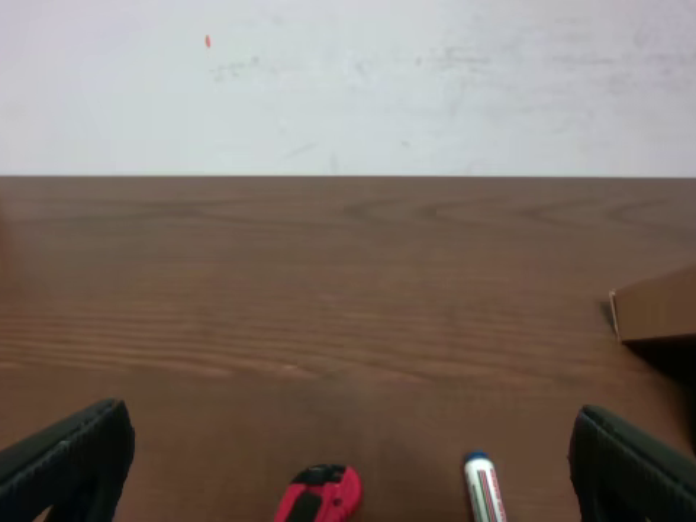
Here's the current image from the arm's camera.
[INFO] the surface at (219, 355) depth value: 13.6 inches.
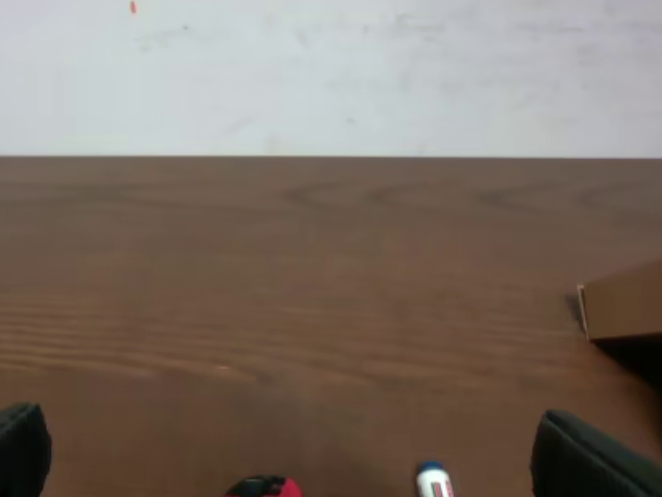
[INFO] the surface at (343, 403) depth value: 12.2 inches.
